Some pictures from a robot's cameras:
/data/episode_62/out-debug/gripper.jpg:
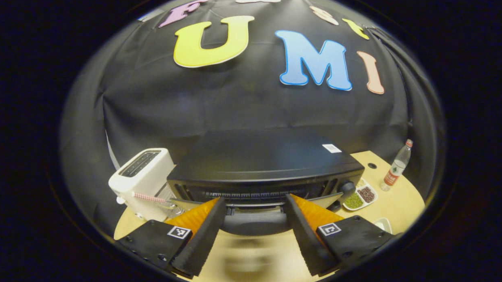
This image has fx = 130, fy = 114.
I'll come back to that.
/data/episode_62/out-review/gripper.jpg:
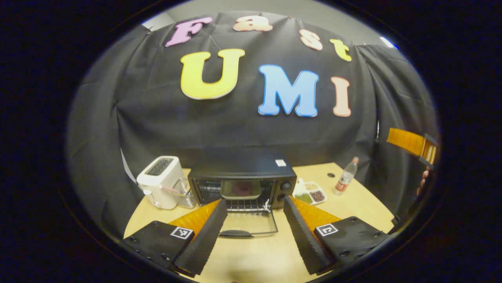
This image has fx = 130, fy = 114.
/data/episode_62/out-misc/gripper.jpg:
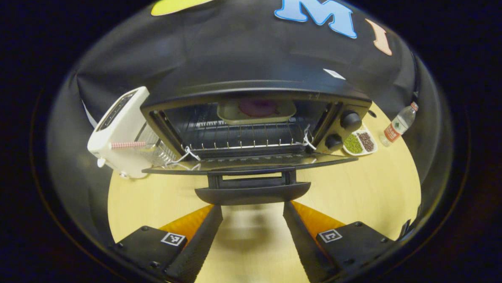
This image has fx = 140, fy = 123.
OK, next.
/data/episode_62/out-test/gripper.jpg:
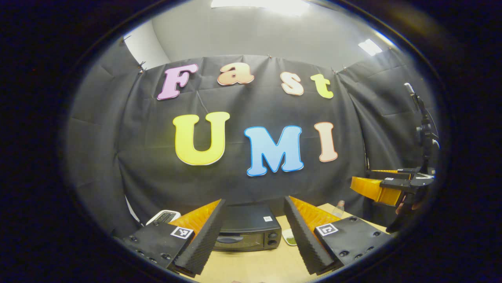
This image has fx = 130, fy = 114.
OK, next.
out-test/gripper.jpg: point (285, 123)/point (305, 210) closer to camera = point (305, 210)
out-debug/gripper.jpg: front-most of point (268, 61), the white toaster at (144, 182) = white toaster at (144, 182)
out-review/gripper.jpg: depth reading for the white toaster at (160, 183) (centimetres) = 34
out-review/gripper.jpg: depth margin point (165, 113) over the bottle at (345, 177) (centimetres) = 14
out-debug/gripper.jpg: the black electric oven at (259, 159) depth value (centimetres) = 22
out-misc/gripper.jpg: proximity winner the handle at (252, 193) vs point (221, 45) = handle at (252, 193)
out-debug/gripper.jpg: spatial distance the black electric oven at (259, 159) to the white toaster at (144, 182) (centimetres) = 28
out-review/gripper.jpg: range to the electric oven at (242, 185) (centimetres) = 48
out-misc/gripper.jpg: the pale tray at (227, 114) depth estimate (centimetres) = 27
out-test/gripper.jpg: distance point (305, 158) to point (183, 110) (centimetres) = 87
